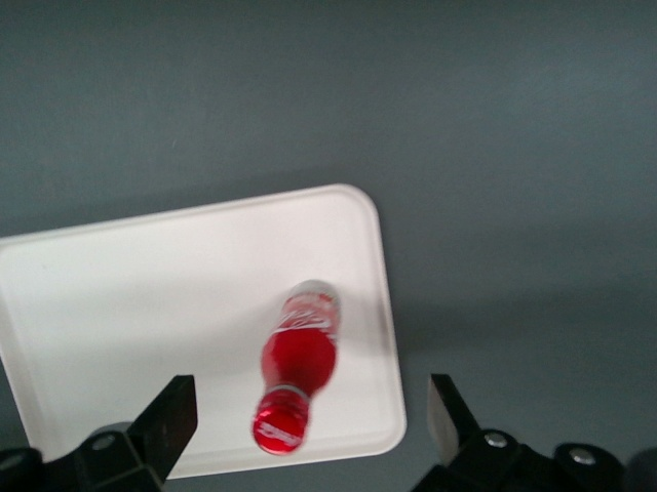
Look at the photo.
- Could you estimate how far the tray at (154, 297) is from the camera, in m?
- around 0.374 m
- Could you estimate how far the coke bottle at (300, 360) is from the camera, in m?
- around 0.244 m
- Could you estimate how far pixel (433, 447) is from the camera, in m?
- around 0.398 m
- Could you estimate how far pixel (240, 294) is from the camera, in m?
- around 0.371 m
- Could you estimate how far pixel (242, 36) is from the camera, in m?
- around 0.334 m
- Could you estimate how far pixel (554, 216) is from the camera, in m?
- around 0.354 m
